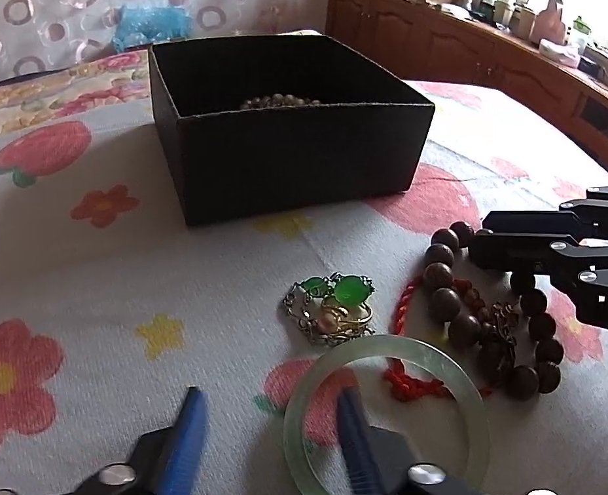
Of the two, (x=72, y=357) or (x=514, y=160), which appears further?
(x=514, y=160)

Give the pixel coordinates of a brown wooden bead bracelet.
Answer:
[535, 350]

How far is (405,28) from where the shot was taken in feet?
5.268

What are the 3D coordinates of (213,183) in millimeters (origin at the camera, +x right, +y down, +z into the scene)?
(-39, -28, 170)

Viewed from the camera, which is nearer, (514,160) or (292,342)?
(292,342)

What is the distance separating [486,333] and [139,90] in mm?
1101

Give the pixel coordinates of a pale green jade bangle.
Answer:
[463, 396]

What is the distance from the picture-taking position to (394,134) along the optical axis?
0.630ft

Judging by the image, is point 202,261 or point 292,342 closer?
point 292,342

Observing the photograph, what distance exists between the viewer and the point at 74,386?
4.66 inches

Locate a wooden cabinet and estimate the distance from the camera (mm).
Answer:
[502,48], 1219 mm

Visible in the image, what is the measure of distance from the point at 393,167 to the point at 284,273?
3.37 inches

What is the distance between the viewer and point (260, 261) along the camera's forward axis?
0.174m

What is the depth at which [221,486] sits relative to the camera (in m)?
0.103

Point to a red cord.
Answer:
(410, 383)

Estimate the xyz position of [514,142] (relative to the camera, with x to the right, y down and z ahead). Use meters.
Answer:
(0.190, -0.099, 0.321)

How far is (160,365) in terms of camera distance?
13.1 centimetres

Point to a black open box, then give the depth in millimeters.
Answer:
(292,140), 171 millimeters

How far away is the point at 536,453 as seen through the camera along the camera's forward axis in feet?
0.394

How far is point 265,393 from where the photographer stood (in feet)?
0.422

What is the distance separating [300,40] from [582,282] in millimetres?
232

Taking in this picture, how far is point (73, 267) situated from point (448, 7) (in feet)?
5.893
